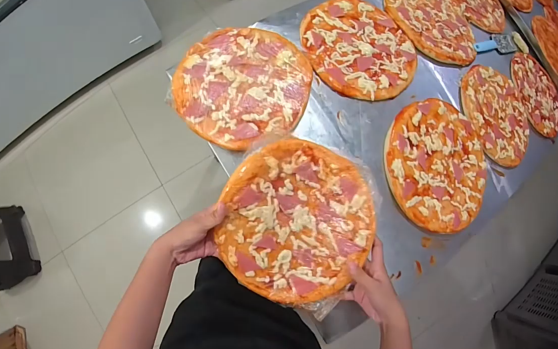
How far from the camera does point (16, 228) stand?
1.074 meters

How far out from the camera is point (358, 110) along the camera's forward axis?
1.868 ft

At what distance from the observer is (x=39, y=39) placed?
0.811 m

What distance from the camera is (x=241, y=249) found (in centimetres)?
44.2

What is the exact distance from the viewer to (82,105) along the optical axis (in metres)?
1.318

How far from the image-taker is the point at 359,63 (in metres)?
0.573

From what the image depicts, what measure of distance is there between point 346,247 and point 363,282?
0.060 metres

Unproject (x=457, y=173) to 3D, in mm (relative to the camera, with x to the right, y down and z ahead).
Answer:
(371, -15, 561)

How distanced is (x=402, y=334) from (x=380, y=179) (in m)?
0.276

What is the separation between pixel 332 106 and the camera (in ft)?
1.859

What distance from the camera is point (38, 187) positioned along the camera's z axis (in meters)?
1.223

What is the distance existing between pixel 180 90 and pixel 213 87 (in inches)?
2.36

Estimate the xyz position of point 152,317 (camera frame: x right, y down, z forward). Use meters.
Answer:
(-0.164, 0.188, 0.351)

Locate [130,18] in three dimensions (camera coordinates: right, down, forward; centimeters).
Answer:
(-55.5, -65.2, 102.4)

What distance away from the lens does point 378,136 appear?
562 millimetres
